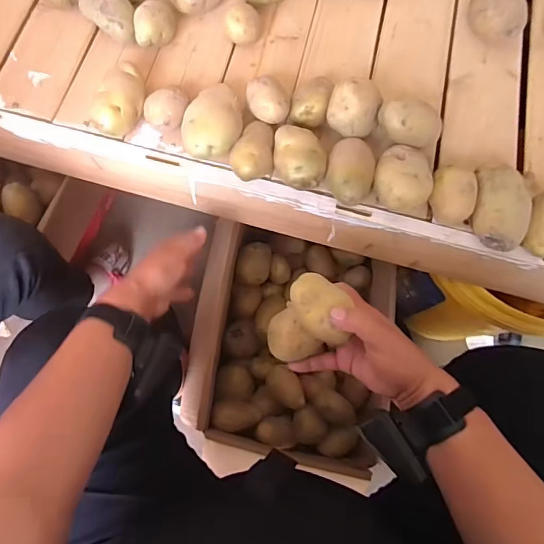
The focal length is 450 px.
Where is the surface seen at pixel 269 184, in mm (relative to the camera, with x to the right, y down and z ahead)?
(-4, -109, 552)

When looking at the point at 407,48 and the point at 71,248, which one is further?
the point at 71,248

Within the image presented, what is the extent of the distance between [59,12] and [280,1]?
31.9 cm

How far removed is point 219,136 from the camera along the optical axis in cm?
52.3

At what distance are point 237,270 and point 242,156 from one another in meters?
0.318

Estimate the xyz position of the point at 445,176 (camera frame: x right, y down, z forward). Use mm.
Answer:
(200, -113, 534)

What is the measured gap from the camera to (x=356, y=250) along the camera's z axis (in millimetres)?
624

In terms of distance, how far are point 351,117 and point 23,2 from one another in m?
0.503

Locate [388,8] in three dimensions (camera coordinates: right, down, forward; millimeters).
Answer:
(171, -393, 665)

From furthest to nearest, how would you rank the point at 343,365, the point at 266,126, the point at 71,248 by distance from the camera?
the point at 71,248 > the point at 266,126 > the point at 343,365

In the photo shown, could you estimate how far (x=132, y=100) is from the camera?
522 mm

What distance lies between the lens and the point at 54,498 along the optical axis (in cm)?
32.2

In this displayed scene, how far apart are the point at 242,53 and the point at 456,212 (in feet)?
1.183

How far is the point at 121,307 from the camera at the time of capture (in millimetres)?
447

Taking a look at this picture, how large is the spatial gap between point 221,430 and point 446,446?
410mm

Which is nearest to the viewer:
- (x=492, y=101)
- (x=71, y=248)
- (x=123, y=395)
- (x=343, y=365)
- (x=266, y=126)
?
(x=123, y=395)

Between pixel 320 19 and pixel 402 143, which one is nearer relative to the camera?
pixel 402 143

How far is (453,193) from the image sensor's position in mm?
526

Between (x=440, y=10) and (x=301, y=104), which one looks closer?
(x=301, y=104)

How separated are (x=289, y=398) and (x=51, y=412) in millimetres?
436

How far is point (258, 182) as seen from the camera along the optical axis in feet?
1.817

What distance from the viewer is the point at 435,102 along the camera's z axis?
2.003 feet

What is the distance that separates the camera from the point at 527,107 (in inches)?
24.62
